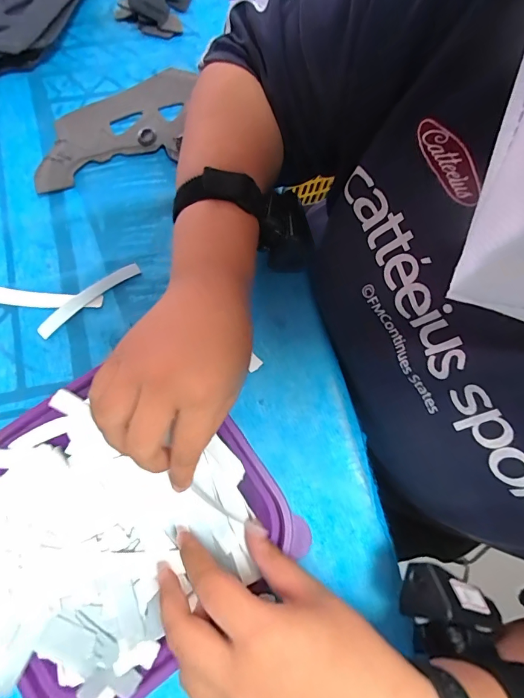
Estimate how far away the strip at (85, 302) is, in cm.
35.2
